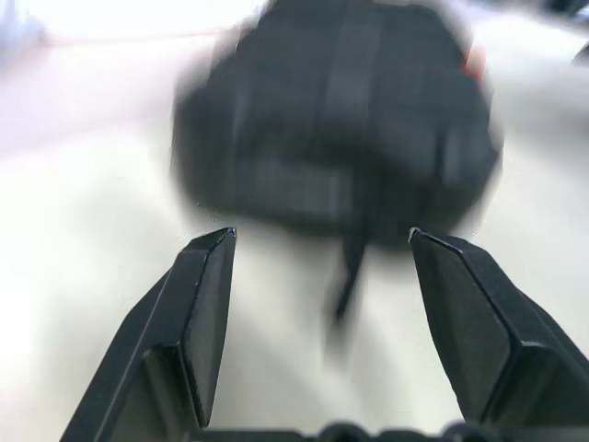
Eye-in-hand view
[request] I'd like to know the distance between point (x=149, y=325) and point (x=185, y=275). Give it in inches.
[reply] ~0.5 in
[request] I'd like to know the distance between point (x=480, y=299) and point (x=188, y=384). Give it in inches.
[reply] ~2.2 in
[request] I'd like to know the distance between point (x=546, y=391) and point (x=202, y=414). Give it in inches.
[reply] ~2.4 in
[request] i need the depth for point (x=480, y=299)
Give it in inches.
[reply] ~2.6 in
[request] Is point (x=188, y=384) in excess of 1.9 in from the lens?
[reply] yes
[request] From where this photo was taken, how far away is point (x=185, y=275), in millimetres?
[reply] ~71 mm
